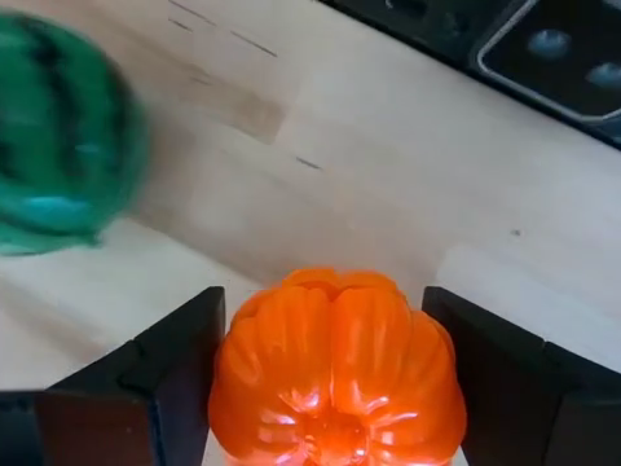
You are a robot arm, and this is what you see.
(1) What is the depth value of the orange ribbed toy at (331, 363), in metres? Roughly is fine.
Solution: 0.08 metres.
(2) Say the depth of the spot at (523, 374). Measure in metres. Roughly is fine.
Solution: 0.07 metres.
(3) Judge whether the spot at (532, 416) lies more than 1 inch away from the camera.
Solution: Yes.
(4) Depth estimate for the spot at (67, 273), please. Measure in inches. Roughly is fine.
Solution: 5 inches.
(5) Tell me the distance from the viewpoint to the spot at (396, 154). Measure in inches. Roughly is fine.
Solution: 5 inches.
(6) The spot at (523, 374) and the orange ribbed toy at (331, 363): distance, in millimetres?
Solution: 32 millimetres.
